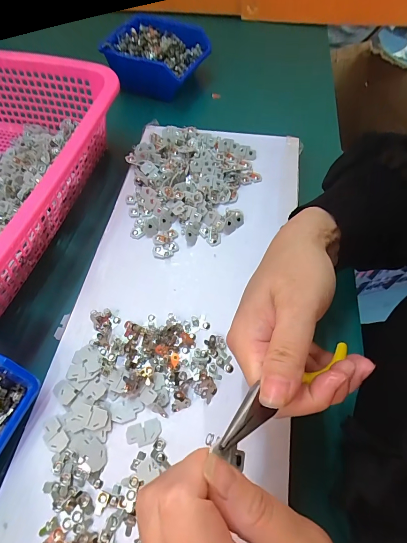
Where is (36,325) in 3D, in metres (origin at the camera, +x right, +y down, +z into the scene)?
(-0.182, 0.059, 0.345)

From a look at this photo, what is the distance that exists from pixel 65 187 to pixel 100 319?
0.155m

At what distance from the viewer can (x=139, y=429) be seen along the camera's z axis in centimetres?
24.7

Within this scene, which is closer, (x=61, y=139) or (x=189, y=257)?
(x=189, y=257)

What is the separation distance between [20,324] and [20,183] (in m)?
0.167

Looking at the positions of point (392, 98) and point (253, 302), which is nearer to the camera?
point (253, 302)

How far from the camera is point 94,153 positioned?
391 millimetres

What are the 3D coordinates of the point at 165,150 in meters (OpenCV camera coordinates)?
(-0.048, -0.153, 0.399)

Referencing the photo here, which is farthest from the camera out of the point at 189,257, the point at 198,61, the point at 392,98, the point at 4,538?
the point at 392,98

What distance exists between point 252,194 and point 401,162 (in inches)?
6.01

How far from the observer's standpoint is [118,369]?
27.0cm

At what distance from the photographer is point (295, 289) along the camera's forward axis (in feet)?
0.570

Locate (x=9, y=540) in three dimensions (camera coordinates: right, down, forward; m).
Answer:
(-0.132, 0.183, 0.215)

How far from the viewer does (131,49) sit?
460 millimetres

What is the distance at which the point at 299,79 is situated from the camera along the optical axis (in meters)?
0.573

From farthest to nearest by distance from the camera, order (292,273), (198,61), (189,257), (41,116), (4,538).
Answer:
(198,61) > (41,116) > (189,257) > (4,538) > (292,273)

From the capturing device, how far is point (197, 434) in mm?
247

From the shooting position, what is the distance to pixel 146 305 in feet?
0.982

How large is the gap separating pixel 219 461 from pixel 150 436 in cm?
12.9

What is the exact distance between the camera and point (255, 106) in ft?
2.451

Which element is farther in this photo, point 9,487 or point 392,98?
point 392,98

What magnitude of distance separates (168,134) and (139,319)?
0.817 feet

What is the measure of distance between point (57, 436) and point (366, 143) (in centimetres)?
35.3
